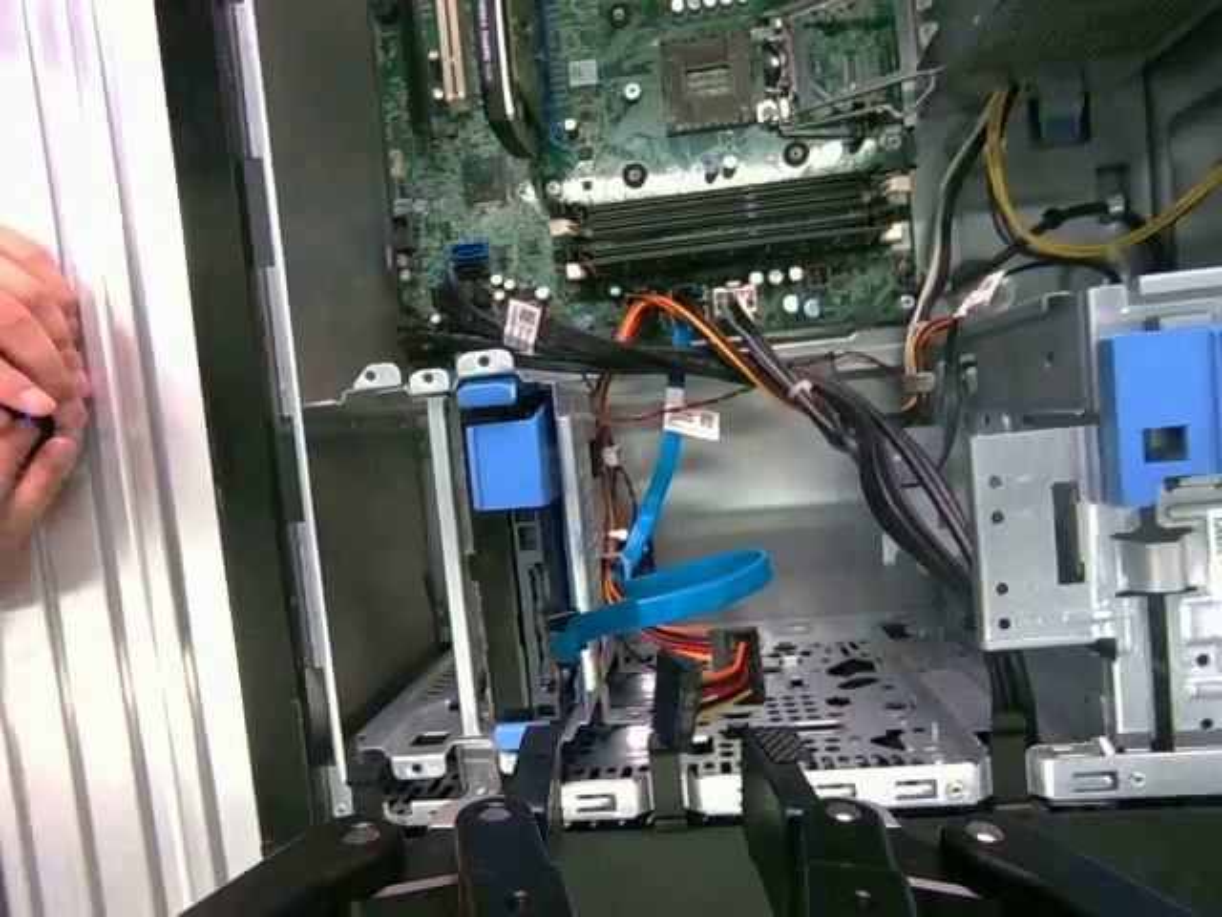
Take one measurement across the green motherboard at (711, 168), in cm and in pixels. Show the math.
Actual size: about 24.3 cm
Endpoints: (390, 168), (907, 168)
Size in the image = 907 - 390 = 517 px
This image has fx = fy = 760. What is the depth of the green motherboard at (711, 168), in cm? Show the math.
Distance = focal length * actual size / size in the image = 760 * 24.3 / 517 = 35.7 cm
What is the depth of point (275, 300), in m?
0.22
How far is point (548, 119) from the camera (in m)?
0.35
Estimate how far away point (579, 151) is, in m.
0.36
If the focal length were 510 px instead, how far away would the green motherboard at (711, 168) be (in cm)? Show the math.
Distance = focal length * actual size / size in the image = 510 * 24.3 / 517 = 24.0 cm
